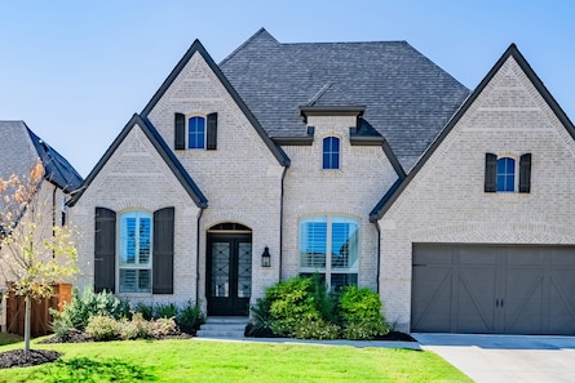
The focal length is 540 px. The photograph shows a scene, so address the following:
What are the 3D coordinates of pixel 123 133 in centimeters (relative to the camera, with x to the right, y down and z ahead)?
(-499, -178, 1683)

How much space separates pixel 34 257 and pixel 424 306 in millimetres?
10702

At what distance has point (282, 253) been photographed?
1706 cm

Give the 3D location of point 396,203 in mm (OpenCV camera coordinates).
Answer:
(3296, 352, 16133)

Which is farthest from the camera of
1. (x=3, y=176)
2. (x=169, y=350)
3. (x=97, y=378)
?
(x=3, y=176)

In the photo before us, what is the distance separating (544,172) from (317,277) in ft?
25.1

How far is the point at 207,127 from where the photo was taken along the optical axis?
1718 cm

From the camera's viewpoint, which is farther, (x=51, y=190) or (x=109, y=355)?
(x=51, y=190)

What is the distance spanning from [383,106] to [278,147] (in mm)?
4466

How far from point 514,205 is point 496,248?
1.41m

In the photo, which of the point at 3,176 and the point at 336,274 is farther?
the point at 3,176

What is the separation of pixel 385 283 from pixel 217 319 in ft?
17.3

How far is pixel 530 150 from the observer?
15.9m

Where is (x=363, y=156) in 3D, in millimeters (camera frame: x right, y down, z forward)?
(2435, -1114, 17013)

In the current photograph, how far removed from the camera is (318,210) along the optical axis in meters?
17.0

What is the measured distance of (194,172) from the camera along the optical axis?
1721cm

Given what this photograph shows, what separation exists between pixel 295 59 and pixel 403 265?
9.41 metres

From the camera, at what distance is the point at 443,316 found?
16.1m

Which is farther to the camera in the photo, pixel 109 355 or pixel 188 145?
pixel 188 145

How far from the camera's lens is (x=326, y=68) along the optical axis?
67.2 ft

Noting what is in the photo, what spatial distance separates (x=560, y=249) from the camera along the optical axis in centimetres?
1592

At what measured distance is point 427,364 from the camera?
11.5 m

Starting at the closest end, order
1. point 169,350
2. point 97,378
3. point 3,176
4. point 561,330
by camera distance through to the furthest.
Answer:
point 97,378 < point 169,350 < point 561,330 < point 3,176
